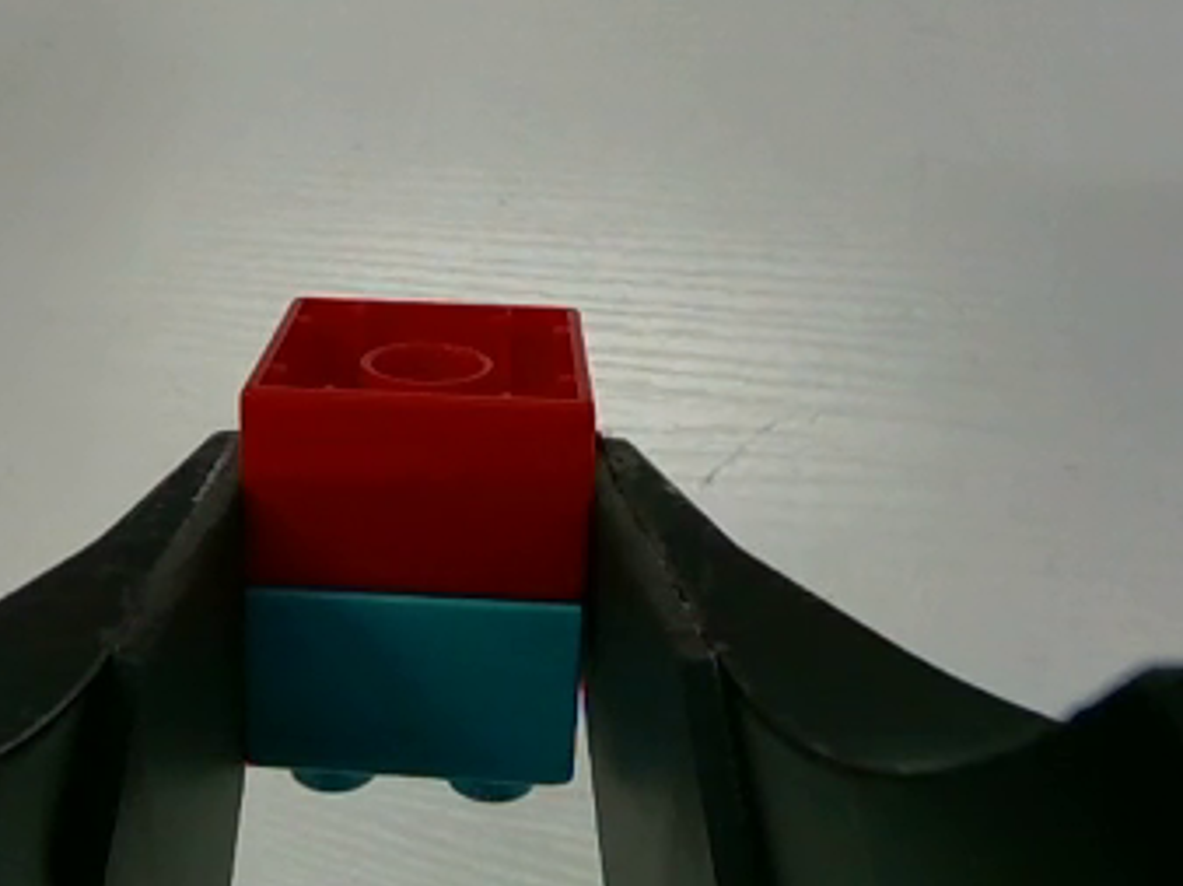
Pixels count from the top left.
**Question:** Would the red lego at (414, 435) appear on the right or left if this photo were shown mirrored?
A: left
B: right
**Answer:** B

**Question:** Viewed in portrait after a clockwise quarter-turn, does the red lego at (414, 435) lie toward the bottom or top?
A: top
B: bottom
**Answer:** A

